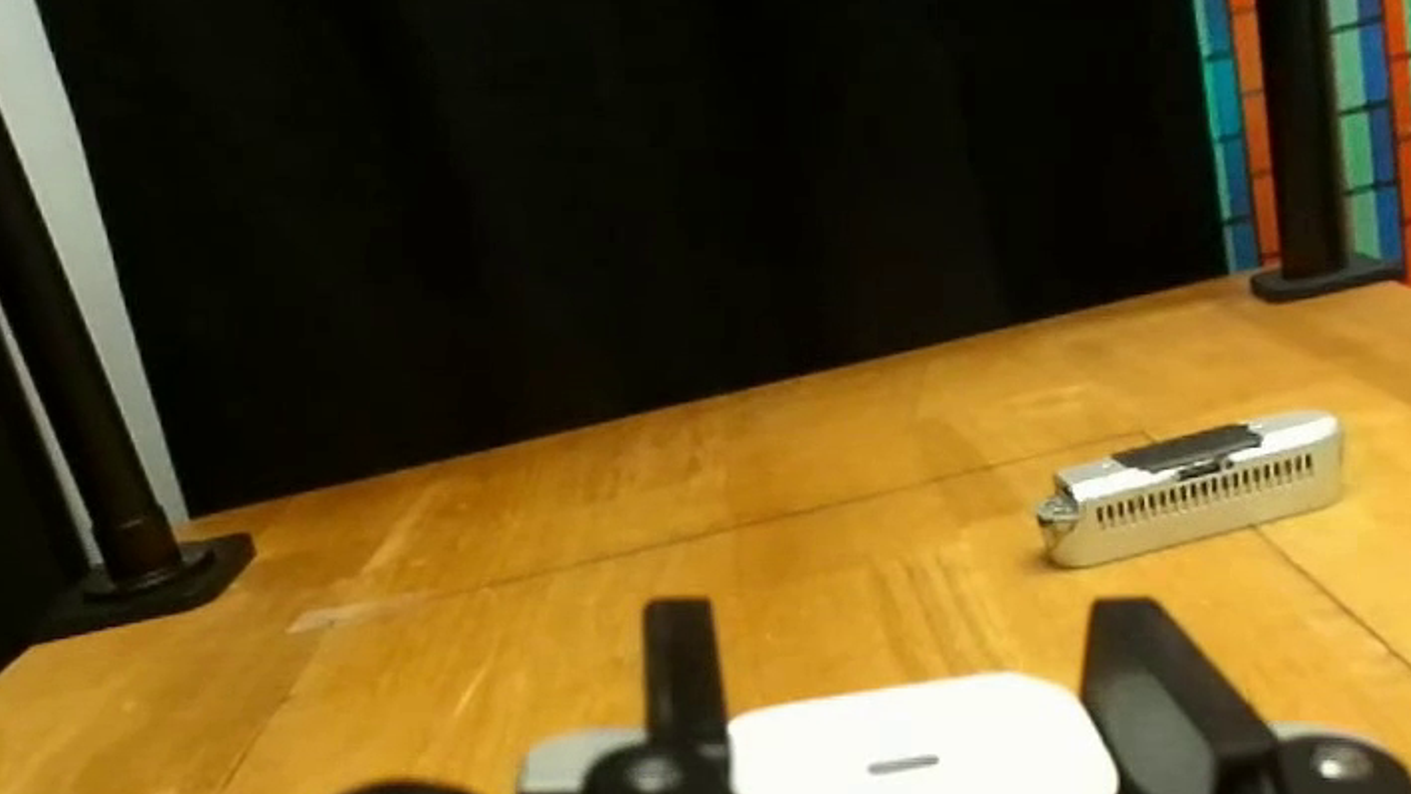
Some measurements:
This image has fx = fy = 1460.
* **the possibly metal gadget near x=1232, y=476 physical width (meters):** 0.03
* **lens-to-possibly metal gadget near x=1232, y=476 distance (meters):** 0.43
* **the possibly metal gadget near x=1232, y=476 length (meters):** 0.09
